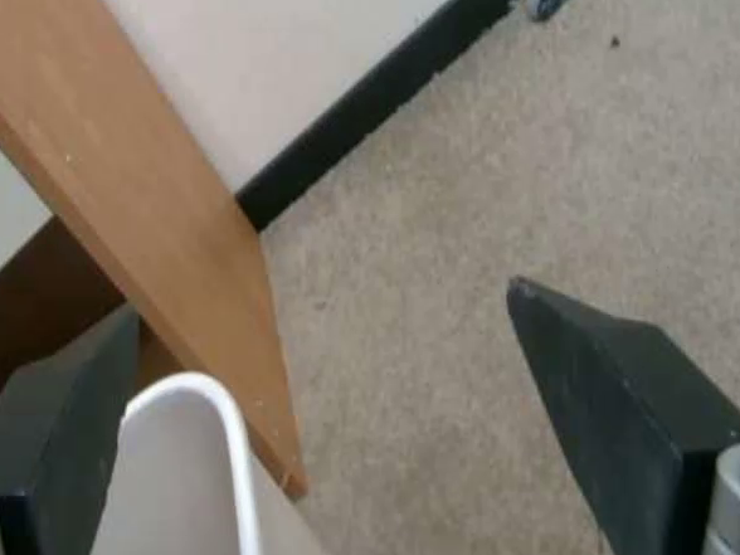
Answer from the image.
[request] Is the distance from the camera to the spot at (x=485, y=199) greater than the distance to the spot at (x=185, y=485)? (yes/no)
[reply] yes
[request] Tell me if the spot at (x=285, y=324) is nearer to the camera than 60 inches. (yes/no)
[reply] yes
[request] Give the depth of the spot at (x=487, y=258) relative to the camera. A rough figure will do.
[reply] 23 inches
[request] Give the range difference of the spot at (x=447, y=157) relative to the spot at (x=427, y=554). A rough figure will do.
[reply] 8 inches
